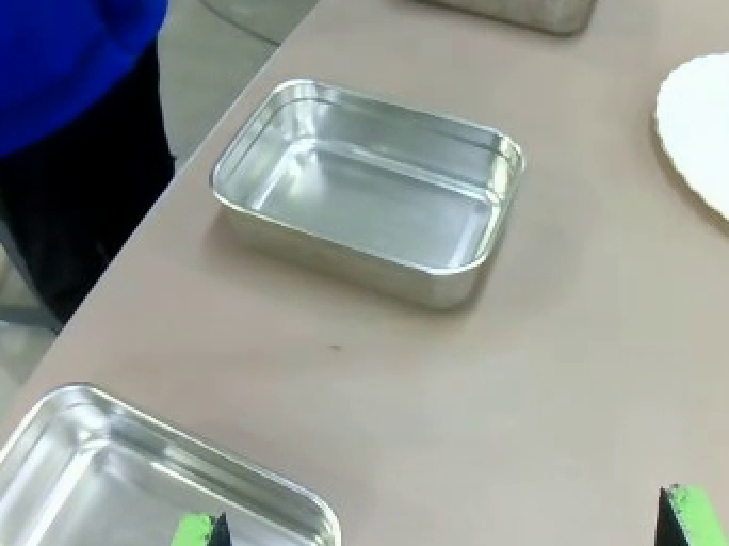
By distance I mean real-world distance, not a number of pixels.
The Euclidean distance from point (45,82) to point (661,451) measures six hundred forty-two millimetres.
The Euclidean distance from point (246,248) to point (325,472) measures one hundred sixty-eight millimetres.
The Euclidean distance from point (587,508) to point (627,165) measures two hundred seventy-four millimetres.
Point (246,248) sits five hundred eighteen millimetres from the camera.
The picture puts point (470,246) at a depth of five hundred seventeen millimetres.
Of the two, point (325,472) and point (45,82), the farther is point (45,82).
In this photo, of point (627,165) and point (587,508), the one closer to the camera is point (587,508).
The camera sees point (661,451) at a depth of four hundred twenty-nine millimetres.
